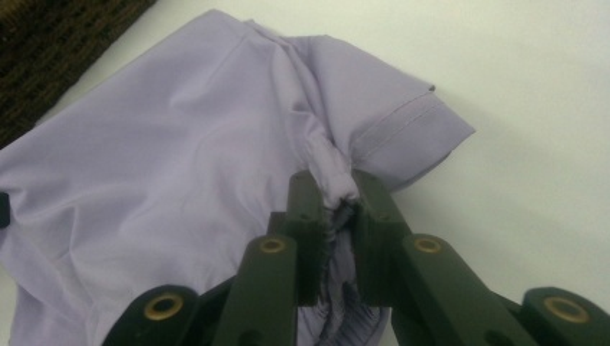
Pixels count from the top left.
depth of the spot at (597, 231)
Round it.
~0.13 meters
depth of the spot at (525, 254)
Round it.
~0.13 meters
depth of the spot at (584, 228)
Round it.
~0.13 meters
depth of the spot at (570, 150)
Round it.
~0.14 meters
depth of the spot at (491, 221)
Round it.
~0.14 meters
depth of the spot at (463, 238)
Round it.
~0.14 meters
